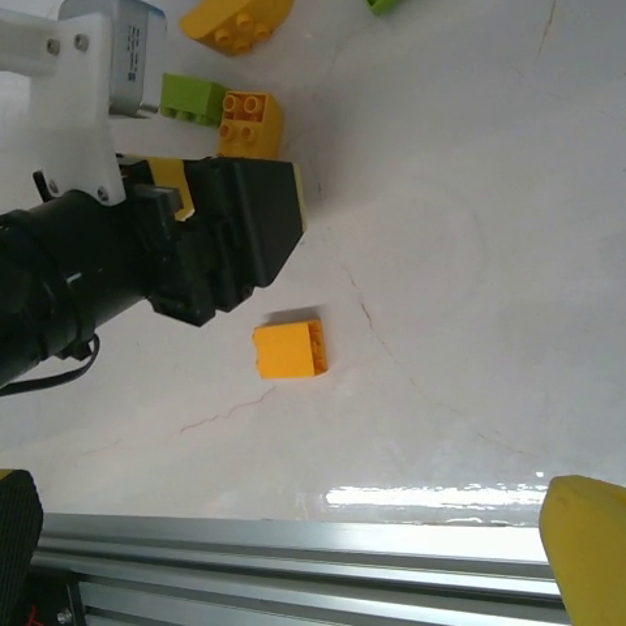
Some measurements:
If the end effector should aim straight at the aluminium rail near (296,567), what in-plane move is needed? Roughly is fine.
Right 1 cm and down 22 cm
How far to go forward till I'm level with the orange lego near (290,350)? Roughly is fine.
18 cm
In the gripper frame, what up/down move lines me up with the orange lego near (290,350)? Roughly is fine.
Down 8 cm
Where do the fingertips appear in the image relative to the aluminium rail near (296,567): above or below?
Above
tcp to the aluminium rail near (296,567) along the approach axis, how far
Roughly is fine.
15 cm
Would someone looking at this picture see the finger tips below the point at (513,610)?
No
